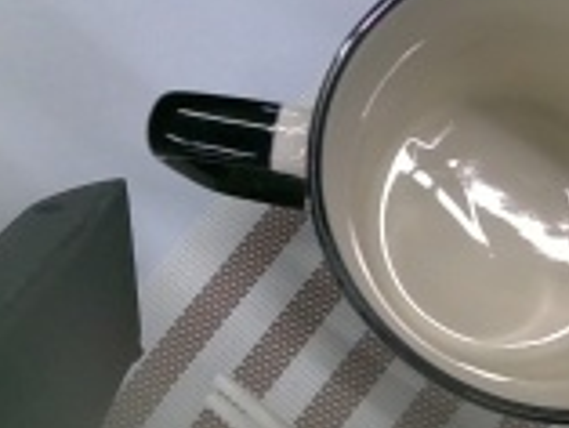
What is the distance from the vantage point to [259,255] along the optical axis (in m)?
0.239

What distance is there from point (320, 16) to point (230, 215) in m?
0.069

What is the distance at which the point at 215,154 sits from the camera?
0.161 meters

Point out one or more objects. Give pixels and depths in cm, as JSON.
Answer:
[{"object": "empty mug", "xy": [563, 175], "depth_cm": 22.6}]

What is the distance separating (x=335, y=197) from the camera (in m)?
0.148

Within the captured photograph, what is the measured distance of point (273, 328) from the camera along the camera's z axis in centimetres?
23.5

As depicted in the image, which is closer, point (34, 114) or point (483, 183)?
point (483, 183)

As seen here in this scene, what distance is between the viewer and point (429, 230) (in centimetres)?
23.1

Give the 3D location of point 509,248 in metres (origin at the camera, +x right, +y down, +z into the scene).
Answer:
(0.066, 0.010, 0.226)

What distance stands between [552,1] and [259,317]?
0.125 metres

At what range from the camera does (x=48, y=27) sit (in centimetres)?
26.0

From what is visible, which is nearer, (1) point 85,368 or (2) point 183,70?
(1) point 85,368

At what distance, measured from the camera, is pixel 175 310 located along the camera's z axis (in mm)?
240

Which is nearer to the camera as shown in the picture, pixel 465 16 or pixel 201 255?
pixel 465 16

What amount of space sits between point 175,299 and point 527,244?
0.105 meters

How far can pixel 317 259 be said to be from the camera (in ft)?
0.773

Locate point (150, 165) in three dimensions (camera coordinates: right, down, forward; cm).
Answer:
(-4.1, -1.5, 24.8)

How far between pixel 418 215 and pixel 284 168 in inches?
3.32
